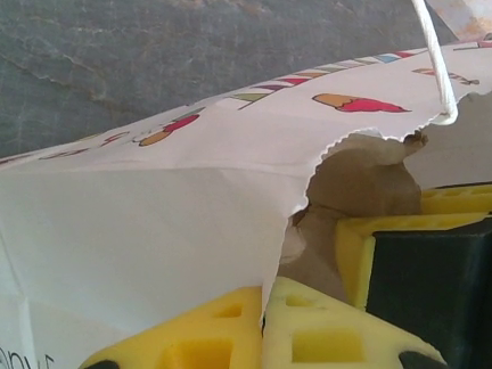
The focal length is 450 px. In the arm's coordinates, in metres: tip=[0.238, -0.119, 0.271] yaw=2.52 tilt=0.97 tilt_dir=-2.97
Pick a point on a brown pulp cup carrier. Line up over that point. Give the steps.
Brown pulp cup carrier: at (376, 185)
Where the gripper would land: (144, 280)
Error right in the image: about 0.083 m
Error up in the image: about 0.030 m
Image right, in the arm's axes = (cos(yaw), sin(yaw)) = (cos(2.52), sin(2.52)) = (-0.813, 0.582)
Image up, in the arm's axes = (-sin(yaw), cos(yaw)) = (-0.582, -0.813)
Move = error right * image right + error up * image up = 0.083 * (-0.813, 0.582) + 0.030 * (-0.582, -0.813) = (-0.085, 0.024) m
New position = tip + move = (0.238, -0.119) + (-0.085, 0.024) = (0.153, -0.095) m
Length of the move = sqrt((-0.085)^2 + 0.024^2) = 0.088 m
Already lined up (within 0.02 m)? 0.088 >= 0.02, so no
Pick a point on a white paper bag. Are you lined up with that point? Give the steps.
White paper bag: at (123, 205)
Where the gripper would land: (144, 280)
Error right in the image: about -0.007 m
Error up in the image: about 0.022 m
Image right, in the arm's axes = (cos(yaw), sin(yaw)) = (cos(2.52), sin(2.52)) = (-0.813, 0.582)
Image up, in the arm's axes = (-sin(yaw), cos(yaw)) = (-0.582, -0.813)
Move = error right * image right + error up * image up = -0.007 * (-0.813, 0.582) + 0.022 * (-0.582, -0.813) = (-0.007, -0.022) m
New position = tip + move = (0.238, -0.119) + (-0.007, -0.022) = (0.231, -0.141) m
Length of the move = sqrt((-0.007)^2 + (-0.022)^2) = 0.023 m
Lined up (within 0.02 m)? 0.023 >= 0.02, so no
